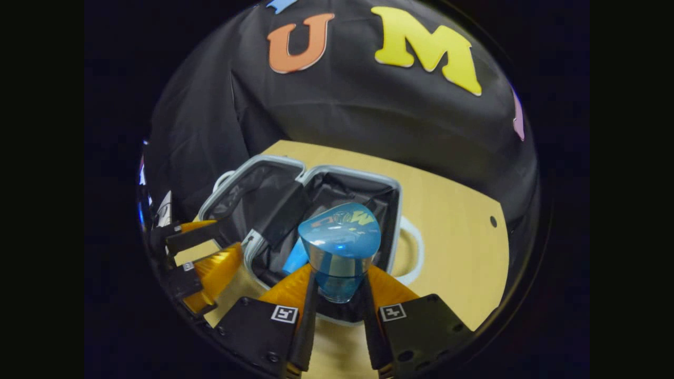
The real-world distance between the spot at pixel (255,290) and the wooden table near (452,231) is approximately 47.7 centimetres.
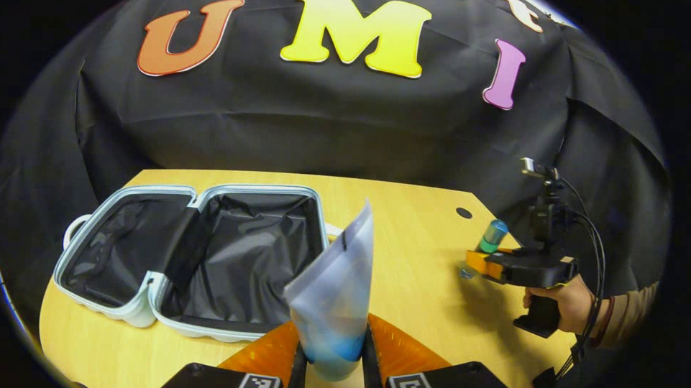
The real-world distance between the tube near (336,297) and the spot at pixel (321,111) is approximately 54.2 centimetres.
